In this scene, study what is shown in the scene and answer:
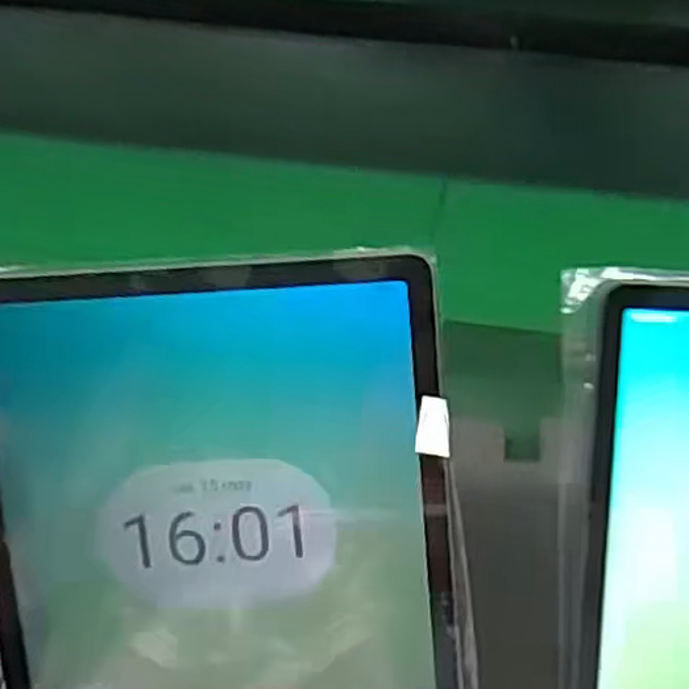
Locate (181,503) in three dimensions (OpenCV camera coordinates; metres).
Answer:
(-0.055, 0.058, 0.311)

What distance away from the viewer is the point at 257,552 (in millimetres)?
310

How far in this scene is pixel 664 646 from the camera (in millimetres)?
283

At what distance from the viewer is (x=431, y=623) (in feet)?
1.006

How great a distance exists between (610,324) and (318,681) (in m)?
0.170

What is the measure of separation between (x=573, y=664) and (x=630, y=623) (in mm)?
26

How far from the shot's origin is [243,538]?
0.310 meters

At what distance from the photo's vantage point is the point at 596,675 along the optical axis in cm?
29.0

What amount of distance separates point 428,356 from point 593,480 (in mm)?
72

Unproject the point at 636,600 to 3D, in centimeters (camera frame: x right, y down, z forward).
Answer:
(10.5, 9.2, 28.4)

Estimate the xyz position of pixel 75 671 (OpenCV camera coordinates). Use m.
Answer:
(-0.095, 0.121, 0.322)

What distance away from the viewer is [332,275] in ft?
0.979

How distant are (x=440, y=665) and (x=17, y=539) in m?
0.159

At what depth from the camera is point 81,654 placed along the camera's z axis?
12.67 inches

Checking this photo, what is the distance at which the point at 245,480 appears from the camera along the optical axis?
0.308m

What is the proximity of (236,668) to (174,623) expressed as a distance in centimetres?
2.8

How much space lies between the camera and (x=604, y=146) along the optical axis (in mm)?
1130

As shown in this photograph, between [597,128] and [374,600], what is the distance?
3.133 ft
